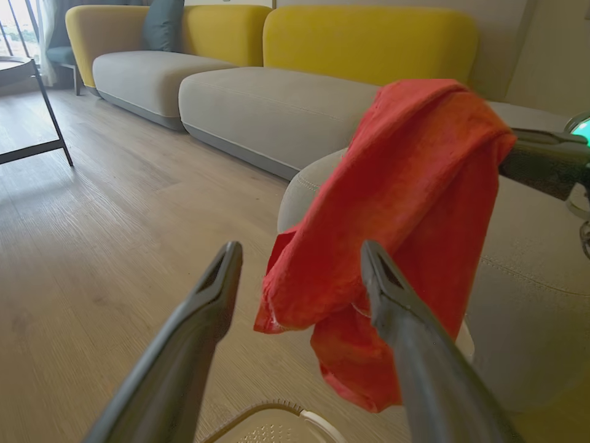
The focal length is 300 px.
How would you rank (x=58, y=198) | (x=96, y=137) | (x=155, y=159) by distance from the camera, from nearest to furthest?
(x=58, y=198) < (x=155, y=159) < (x=96, y=137)

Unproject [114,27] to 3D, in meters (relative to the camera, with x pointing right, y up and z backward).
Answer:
(-1.297, 1.385, -2.123)

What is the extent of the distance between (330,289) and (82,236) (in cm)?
102.4

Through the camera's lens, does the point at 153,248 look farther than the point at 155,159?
No

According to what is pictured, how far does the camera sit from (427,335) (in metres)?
0.07

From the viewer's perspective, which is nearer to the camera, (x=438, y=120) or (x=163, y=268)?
(x=438, y=120)

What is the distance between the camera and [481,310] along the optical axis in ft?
1.32

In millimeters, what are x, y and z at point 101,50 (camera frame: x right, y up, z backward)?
(-1387, 1228, -2139)

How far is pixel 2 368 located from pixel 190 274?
412 mm

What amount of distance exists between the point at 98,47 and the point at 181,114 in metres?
1.23

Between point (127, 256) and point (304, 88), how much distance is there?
2.772 feet

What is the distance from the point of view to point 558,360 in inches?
14.66

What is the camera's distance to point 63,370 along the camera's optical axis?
24.40 inches

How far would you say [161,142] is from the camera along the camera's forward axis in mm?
1610

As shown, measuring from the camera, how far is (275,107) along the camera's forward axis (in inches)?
43.03

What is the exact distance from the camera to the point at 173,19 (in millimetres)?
2039

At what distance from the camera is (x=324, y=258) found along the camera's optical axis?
19.7 cm

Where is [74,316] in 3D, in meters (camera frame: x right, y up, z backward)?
(-0.518, -0.223, -0.724)

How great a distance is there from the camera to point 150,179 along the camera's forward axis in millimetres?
1276

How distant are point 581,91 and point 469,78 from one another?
17.62 inches

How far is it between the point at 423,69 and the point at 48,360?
146.2 centimetres

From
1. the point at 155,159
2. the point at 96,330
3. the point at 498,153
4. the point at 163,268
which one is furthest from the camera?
the point at 155,159

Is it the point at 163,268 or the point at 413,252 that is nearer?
the point at 413,252
